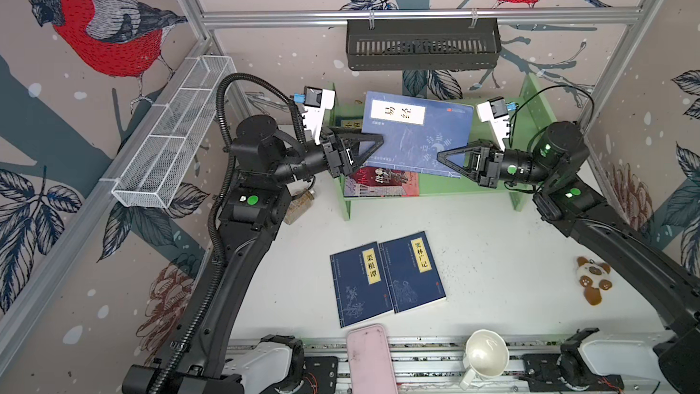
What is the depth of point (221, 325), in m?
0.413
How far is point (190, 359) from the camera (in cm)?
38.8
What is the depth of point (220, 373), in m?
0.409
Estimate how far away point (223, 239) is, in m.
0.462
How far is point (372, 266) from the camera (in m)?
0.884
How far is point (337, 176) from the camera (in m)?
0.558
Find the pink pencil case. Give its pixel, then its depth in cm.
(372, 369), 73.1 cm
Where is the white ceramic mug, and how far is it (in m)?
(486, 355), 0.759 m
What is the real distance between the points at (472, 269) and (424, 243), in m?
0.140
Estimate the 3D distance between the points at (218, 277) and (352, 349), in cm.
44.0
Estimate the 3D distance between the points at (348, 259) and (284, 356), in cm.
31.1
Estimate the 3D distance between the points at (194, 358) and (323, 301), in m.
0.480
